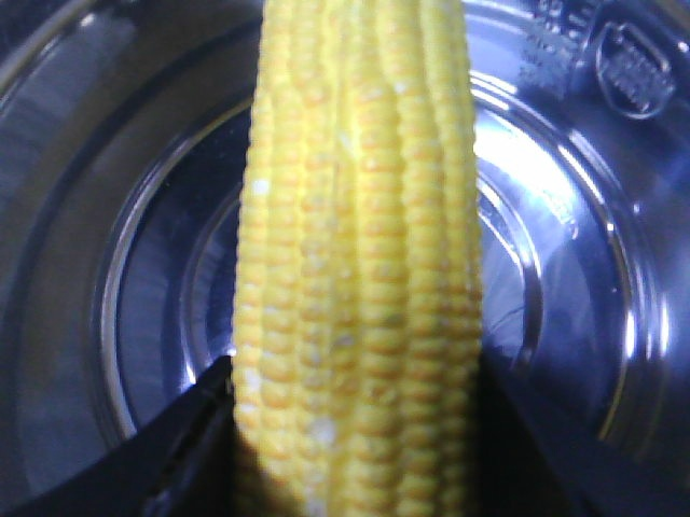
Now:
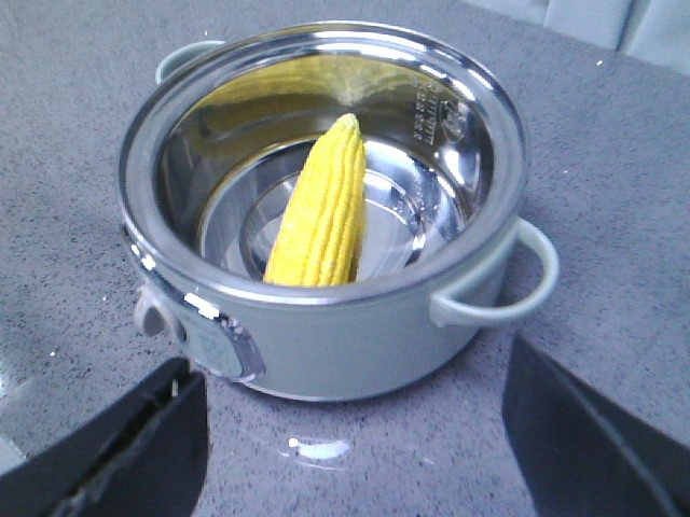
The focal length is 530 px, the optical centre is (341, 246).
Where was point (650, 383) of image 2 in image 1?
out of view
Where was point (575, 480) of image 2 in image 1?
on the gripper
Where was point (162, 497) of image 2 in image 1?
on the gripper
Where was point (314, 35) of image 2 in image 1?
out of view
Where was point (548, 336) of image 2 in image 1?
out of view
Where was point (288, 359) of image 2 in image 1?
out of view
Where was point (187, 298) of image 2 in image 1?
out of view
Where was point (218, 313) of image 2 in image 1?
out of view
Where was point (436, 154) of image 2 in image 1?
[568, 134]
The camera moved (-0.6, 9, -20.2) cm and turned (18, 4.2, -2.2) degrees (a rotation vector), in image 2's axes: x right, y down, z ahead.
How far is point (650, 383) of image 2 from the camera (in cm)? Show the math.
In image 1: out of view, so can't triangulate
Depth ≈ 35.3 cm
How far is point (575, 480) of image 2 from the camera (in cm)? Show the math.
In image 1: it moves with the camera, so can't triangulate
Depth ≈ 8.5 cm
